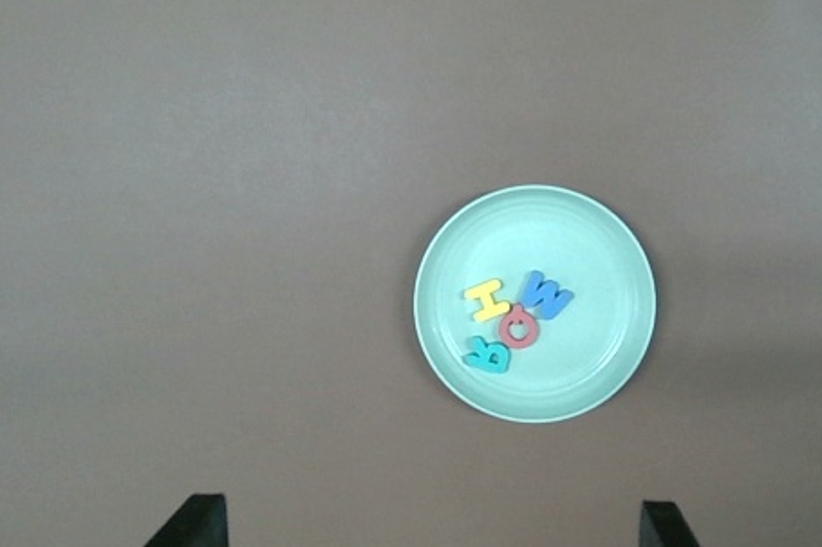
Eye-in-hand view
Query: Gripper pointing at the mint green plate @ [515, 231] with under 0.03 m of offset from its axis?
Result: No
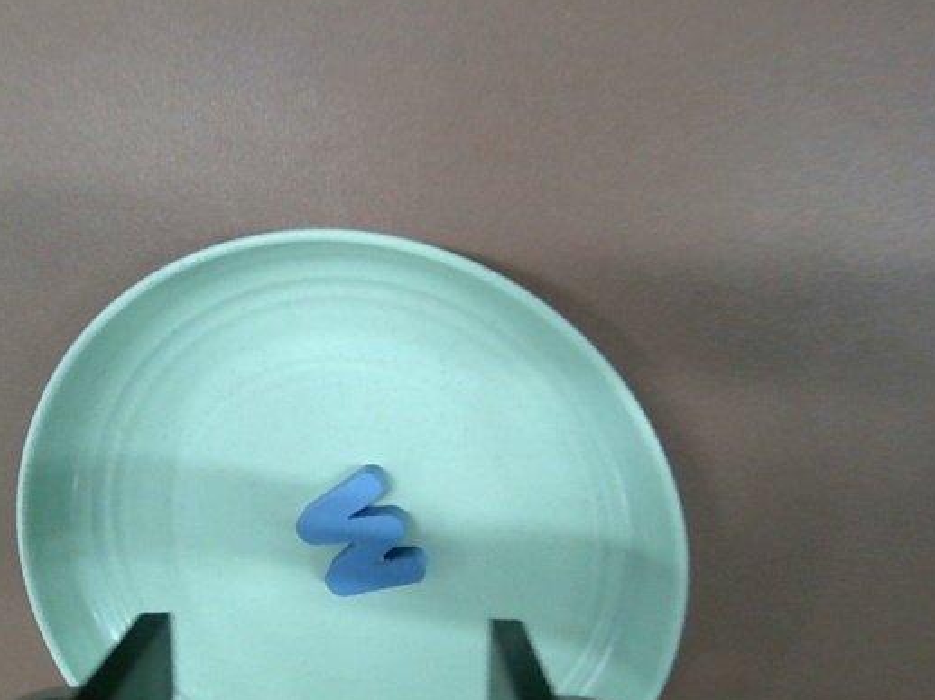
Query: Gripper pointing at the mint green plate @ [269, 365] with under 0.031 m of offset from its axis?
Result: No
